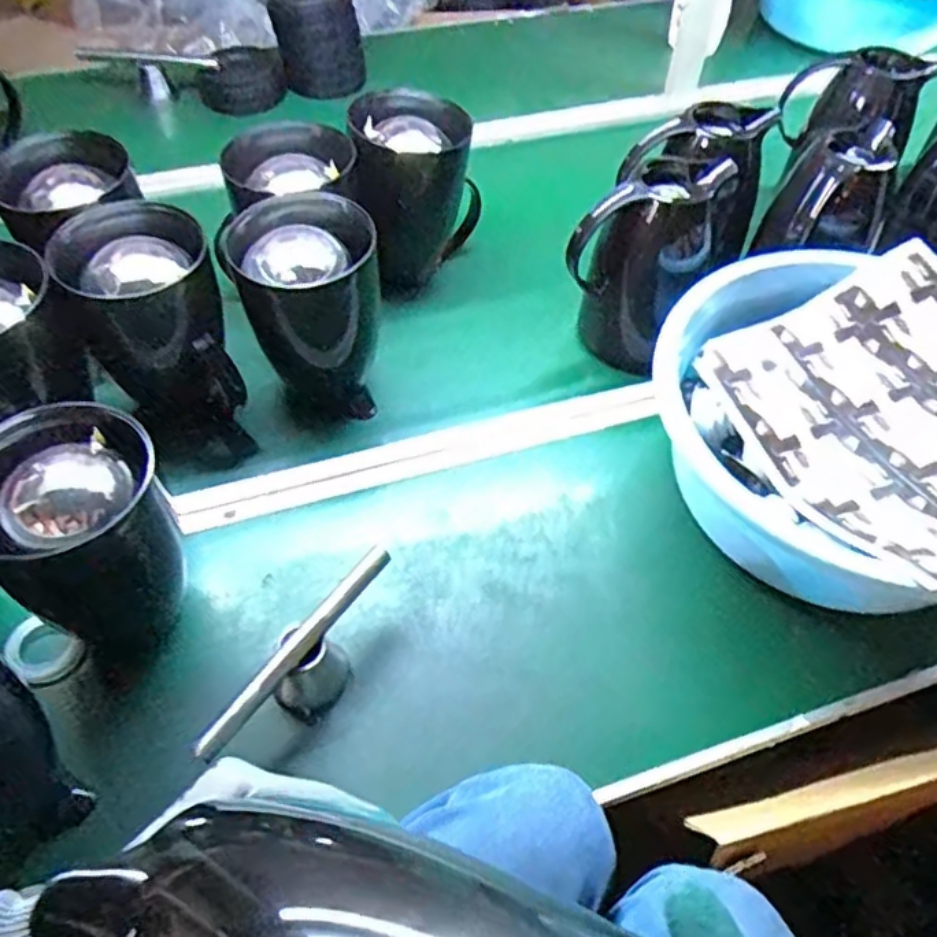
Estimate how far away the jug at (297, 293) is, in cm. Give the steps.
Edge pixels: (303, 192), (304, 411)
Actual span ≈ 20.4 cm
Span in pixels = √((304 − 303)² + (411 − 192)²) = 219 px
Focal length ≈ 780 px
Depth = focal length × actual span / span in pixels = 780 × 20.4 / 219 = 72.7 cm
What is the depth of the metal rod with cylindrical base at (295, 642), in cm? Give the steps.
Edge pixels: (384, 549), (197, 759)
Actual span ≈ 21.2 cm
Span in pixels = √((384 − 197)² + (759 − 549)²) = 281 px
Depth = focal length × actual span / span in pixels = 780 × 21.2 / 281 = 58.8 cm
